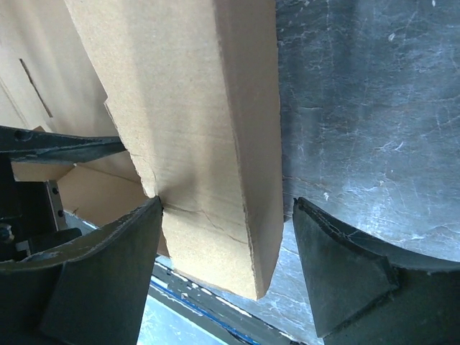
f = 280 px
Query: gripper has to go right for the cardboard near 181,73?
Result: nope
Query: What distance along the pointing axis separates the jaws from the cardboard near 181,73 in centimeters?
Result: 0.6 cm
